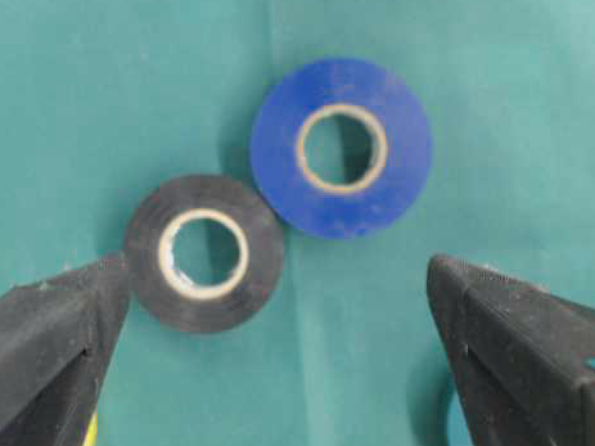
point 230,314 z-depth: 344 millimeters
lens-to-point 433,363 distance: 370 millimeters
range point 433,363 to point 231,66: 160 millimeters
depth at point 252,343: 364 millimeters
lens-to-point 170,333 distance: 362 millimeters
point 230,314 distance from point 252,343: 27 millimeters
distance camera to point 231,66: 359 millimeters
